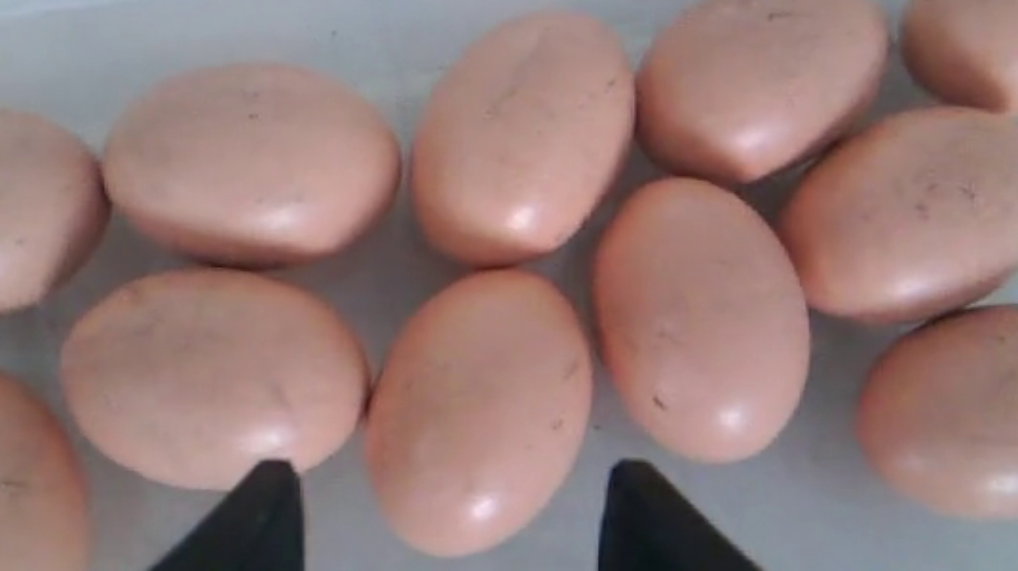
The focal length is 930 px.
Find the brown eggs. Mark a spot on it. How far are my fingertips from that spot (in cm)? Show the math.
Where the fingertips would meet: pixel (457, 526), depth ≈ 12.0 cm
Brown eggs: pixel (479, 412), depth ≈ 16.4 cm
Ahead = object depth − fingertip depth = 16.4 − 12.0 = 4.4 cm
Right of the fingertips ≈ 0.4 cm
Down from the fingertips ≈ -0.8 cm
Total distance = √(ahead² + right² + down²) = √(4.4² + 0.4² + (-0.8)²) = 4.5 cm
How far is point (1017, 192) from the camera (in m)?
0.184
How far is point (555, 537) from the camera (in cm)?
21.1
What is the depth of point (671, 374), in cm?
17.5
